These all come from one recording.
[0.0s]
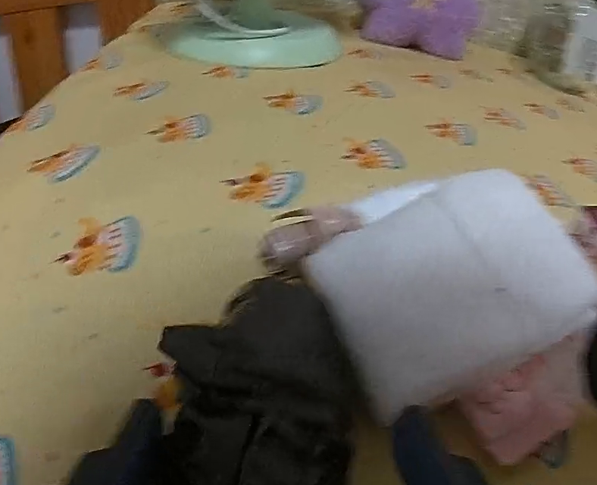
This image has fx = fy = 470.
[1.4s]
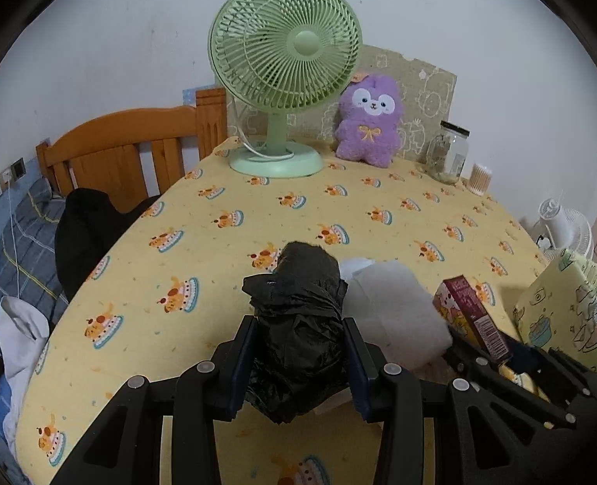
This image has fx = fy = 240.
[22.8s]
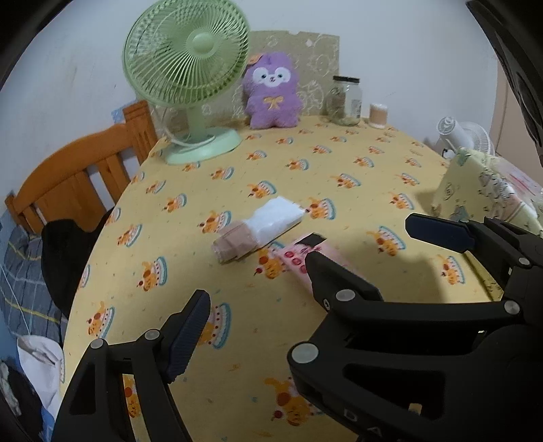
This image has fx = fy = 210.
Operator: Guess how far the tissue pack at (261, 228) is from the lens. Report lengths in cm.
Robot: Roughly 18.7 centimeters.
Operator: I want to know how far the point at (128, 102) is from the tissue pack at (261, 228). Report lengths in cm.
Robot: Roughly 58.2 centimeters.
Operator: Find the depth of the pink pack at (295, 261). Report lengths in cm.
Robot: Roughly 17.1 centimeters.
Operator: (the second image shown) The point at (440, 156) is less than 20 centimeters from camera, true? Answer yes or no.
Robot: No.
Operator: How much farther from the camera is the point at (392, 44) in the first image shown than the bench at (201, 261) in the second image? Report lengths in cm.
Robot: 28.2 centimeters.
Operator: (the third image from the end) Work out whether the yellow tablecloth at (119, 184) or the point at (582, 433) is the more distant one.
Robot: The yellow tablecloth at (119, 184).
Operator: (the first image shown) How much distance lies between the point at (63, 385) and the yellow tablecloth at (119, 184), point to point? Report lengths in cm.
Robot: Roughly 12.0 centimeters.
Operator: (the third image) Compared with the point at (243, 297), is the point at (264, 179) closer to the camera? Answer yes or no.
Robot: No.
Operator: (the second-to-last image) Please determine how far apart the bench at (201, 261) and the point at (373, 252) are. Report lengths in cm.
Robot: Roughly 17.1 centimeters.
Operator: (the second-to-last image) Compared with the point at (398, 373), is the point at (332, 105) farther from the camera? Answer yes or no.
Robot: Yes.
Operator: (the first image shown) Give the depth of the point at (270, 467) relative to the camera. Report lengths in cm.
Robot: Roughly 9.3 centimeters.
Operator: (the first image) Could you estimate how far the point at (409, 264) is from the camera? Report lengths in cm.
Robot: Roughly 15.0 centimeters.
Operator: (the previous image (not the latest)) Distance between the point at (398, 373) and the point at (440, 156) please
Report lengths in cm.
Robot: Roughly 52.9 centimeters.
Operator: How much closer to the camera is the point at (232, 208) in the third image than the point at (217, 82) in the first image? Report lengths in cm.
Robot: 10.5 centimeters.
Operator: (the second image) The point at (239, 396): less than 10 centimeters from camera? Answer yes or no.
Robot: Yes.
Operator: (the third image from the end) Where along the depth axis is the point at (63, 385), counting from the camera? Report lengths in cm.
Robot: Roughly 13.6 centimeters.
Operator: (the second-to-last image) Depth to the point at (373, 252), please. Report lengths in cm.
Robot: Roughly 24.0 centimeters.
